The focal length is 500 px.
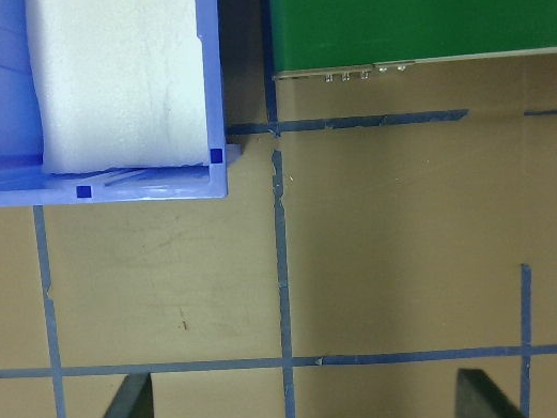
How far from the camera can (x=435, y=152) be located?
0.48m

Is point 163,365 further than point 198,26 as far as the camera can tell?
Yes

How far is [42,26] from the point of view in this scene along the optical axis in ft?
1.42

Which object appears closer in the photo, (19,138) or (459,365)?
(19,138)

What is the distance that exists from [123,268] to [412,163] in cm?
30.4

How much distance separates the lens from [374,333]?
50.6 centimetres

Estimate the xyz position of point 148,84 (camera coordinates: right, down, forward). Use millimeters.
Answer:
(-117, -111, 440)

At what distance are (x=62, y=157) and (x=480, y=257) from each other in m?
0.41

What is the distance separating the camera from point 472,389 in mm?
135

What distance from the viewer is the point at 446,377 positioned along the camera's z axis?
0.51 m

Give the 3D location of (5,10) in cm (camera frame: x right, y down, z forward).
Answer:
(-22.9, -16.7, 40.7)

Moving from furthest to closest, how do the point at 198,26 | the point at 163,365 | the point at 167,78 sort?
the point at 163,365 → the point at 167,78 → the point at 198,26

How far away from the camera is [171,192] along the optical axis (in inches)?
13.46

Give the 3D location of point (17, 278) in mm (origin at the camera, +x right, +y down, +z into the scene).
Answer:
(-266, 71, 497)

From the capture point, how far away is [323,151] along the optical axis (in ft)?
1.57

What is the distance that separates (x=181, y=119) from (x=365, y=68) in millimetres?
166

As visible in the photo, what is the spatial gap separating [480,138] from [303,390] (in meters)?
0.31

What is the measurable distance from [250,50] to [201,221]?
171mm

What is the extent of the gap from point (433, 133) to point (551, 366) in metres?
0.27

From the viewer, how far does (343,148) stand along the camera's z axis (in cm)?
47.9

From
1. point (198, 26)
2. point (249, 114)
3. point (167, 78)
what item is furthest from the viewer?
point (249, 114)

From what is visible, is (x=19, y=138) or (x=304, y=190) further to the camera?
(x=304, y=190)

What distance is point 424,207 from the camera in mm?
488
